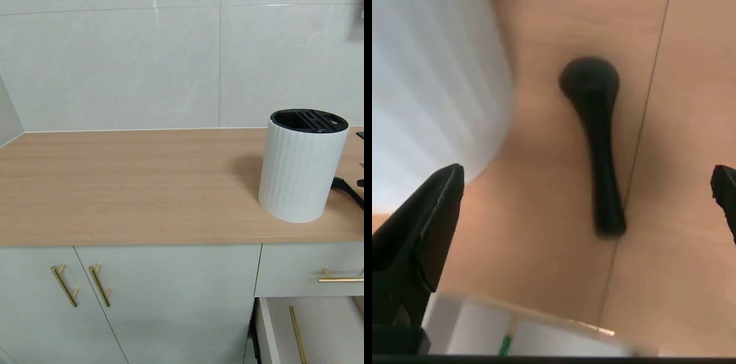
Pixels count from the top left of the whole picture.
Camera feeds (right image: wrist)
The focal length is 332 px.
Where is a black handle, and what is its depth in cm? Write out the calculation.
Location: (599, 152)
Edge pixels: (588, 56), (596, 233)
Size in the image = √((596 − 588)² + (233 − 56)²) = 177 px
Real size ≈ 13.1 cm
Distance = focal length × real size / size in the image = 332 × 13.1 / 177 = 24.6 cm
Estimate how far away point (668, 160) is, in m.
0.231
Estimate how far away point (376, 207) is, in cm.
22.9
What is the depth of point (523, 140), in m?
0.238
